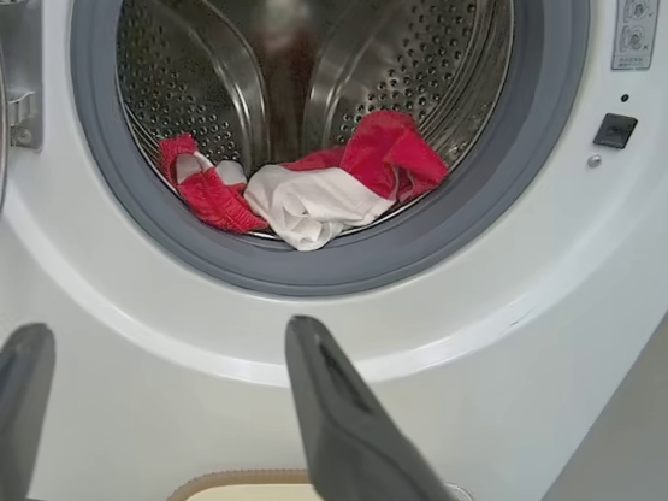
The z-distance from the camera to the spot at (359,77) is 68 cm.
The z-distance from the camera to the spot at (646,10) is 40 cm.
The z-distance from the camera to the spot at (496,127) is 45 cm.
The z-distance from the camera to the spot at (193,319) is 46 cm.
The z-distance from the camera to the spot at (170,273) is 44 cm.
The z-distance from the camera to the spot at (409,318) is 49 cm.
